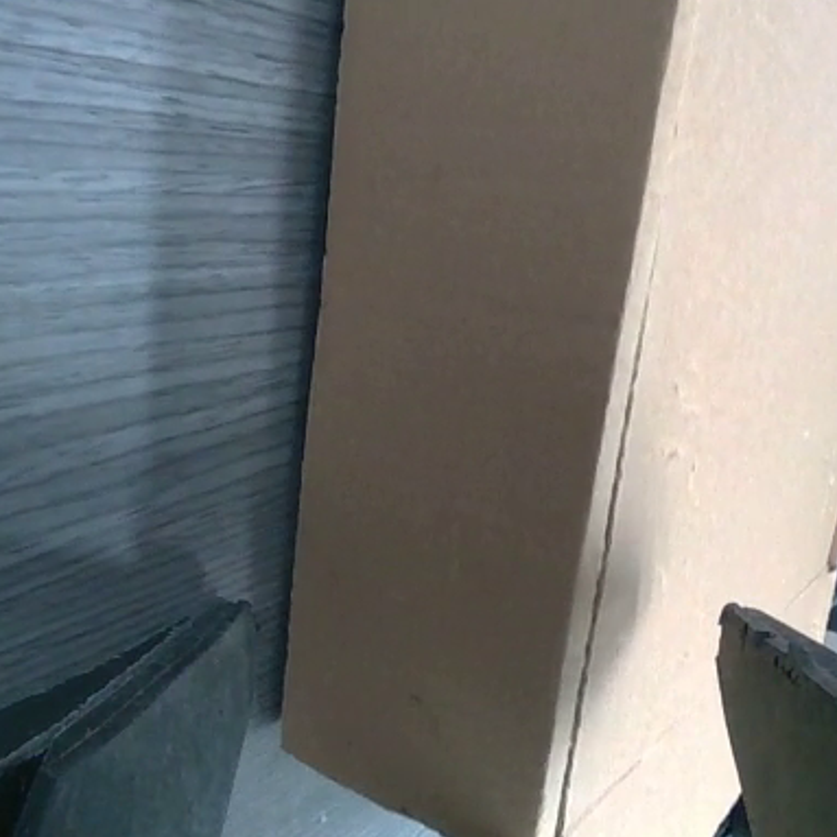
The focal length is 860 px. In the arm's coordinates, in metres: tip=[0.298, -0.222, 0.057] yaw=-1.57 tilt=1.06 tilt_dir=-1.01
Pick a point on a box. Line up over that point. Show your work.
Box: at (621, 215)
Spot straight below the gripper: (485, 618)
Error right in the image ~ 0.006 m
Error up in the image ~ 0.067 m
Image right, in the arm's axes = (cos(yaw), sin(yaw)) = (cos(-1.57), sin(-1.57)) = (0.001, -1.000)
Image up, in the arm's axes = (-sin(yaw), cos(yaw)) = (1.000, 0.001)
Move = error right * image right + error up * image up = 0.006 * (0.001, -1.000) + 0.067 * (1.000, 0.001) = (0.067, -0.006) m
Goal = tip + move = (0.298, -0.222) + (0.067, -0.006) = (0.365, -0.228) m
Distance to move = sqrt(0.067**2 + (-0.006)**2) = 0.067 m
Lined up already (within 0.02 m)? 0.067 >= 0.02, so no
